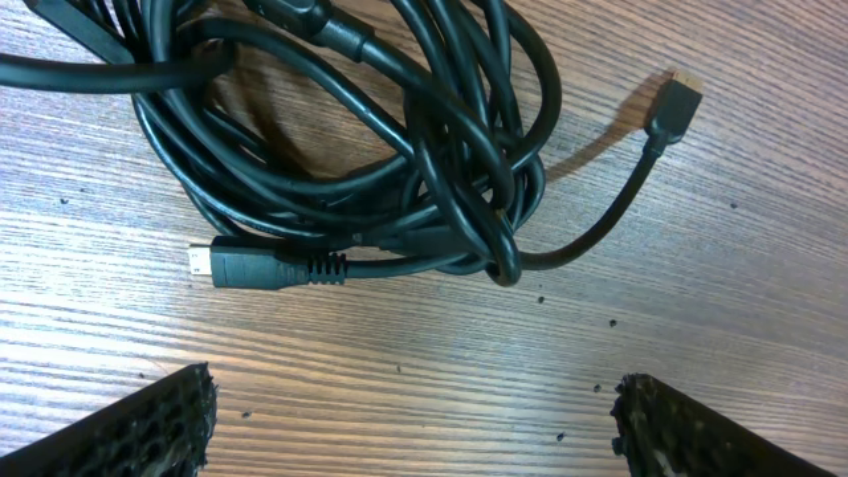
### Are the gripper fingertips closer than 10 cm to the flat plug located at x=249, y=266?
yes

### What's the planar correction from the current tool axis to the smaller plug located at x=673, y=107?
right by 9.7 cm and up by 4.5 cm

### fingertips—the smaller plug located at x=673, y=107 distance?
14.7 cm

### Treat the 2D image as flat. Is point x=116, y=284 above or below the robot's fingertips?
above

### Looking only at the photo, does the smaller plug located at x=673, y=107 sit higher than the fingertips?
yes

